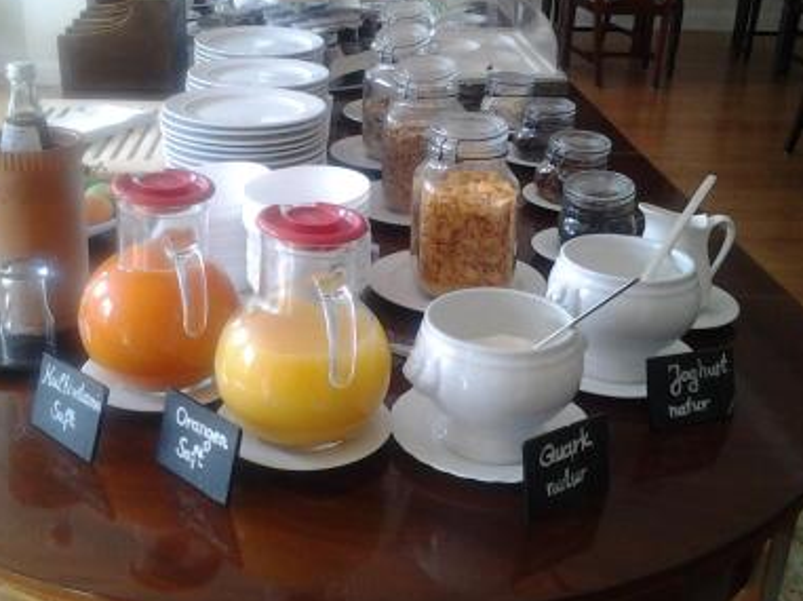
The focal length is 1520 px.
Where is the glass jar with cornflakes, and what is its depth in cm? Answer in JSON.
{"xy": [464, 207], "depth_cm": 162.7}
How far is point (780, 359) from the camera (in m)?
1.603
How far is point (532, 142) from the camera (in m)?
2.173
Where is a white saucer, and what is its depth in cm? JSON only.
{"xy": [439, 456], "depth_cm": 138.3}
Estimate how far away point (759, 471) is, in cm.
140.1
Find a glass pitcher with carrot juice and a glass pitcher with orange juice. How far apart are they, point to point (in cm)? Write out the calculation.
Glass pitcher with carrot juice: pixel (159, 285), depth ≈ 142.0 cm
Glass pitcher with orange juice: pixel (304, 334), depth ≈ 134.4 cm
Gap in the image plane ≈ 14.5 cm
Depth gap = 142.0 - 134.4 = 7.6 cm
Total distance = sqrt(gap in the image plane^2 + depth gap^2) = sqrt(14.5^2 + 7.6^2) = 16.4 cm
